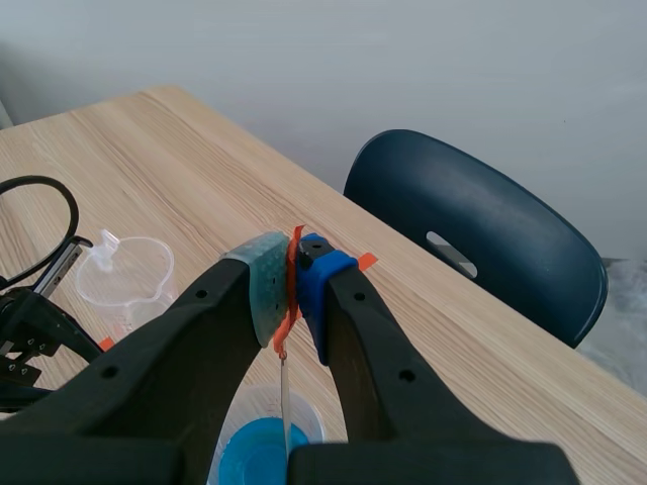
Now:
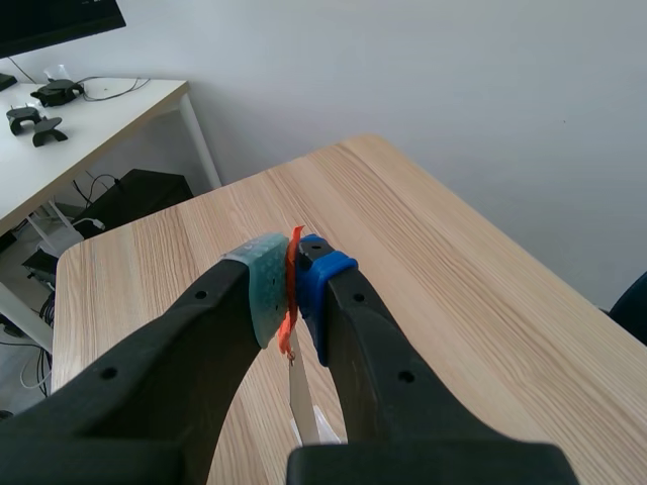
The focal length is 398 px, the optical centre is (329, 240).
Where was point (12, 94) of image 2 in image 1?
out of view
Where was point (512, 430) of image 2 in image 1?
hidden
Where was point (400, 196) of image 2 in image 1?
[194, 127]
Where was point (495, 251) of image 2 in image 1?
[264, 157]
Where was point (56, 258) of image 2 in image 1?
out of view
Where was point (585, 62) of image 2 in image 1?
[339, 36]
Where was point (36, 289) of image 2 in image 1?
out of view
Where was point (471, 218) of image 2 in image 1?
[249, 139]
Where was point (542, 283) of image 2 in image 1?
[293, 172]
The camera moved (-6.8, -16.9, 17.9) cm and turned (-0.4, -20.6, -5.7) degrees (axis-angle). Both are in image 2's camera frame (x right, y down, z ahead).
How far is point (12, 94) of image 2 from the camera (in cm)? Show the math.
Same point in image 1: out of view, so can't triangulate
Depth ≈ 122.8 cm
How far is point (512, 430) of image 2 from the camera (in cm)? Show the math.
Same point in image 1: hidden, so can't triangulate
Depth ≈ 37.3 cm
